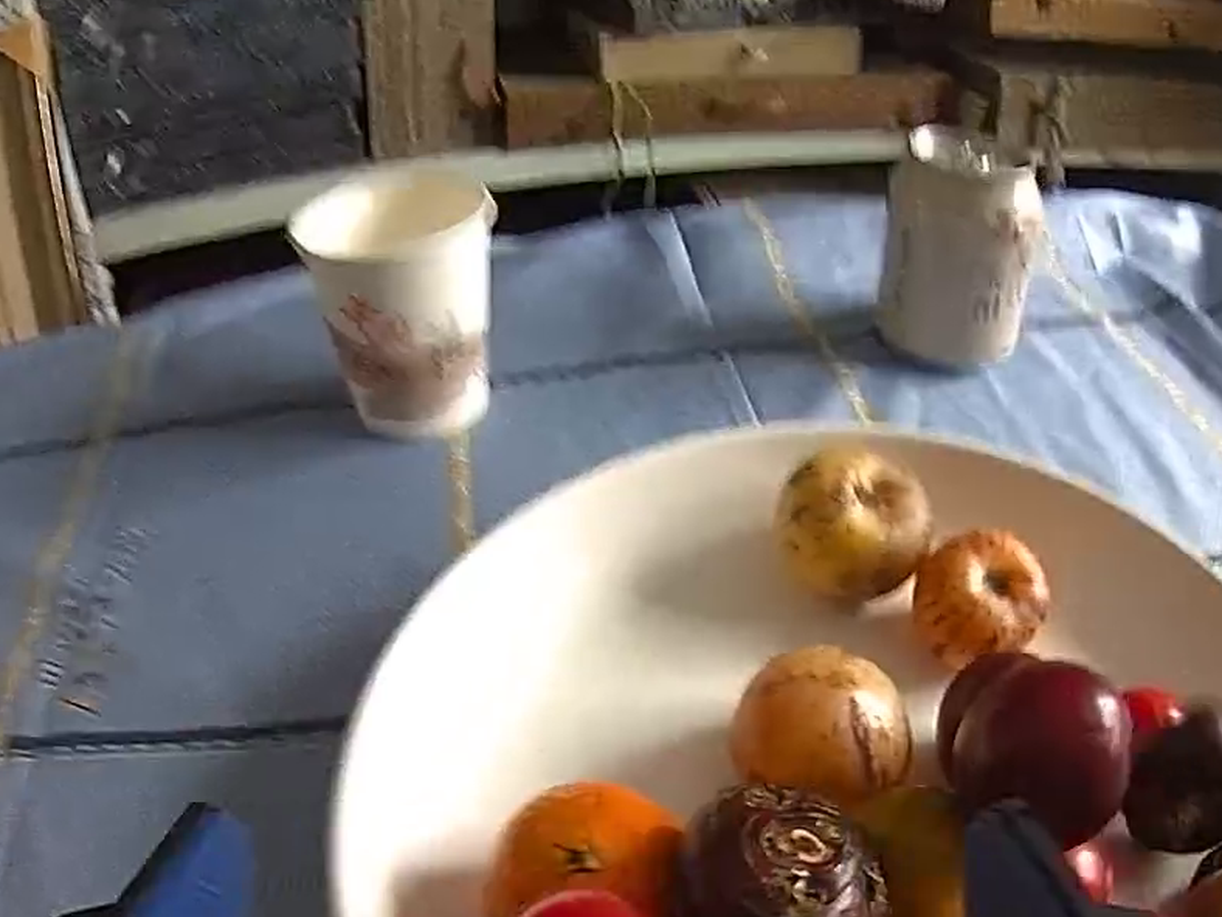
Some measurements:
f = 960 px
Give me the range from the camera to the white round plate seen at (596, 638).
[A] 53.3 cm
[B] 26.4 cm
B
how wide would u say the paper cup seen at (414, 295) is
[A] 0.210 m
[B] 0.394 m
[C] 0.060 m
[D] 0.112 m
C
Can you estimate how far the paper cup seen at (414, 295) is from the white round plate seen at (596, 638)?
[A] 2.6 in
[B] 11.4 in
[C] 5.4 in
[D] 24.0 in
C
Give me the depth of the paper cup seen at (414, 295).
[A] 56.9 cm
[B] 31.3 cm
B
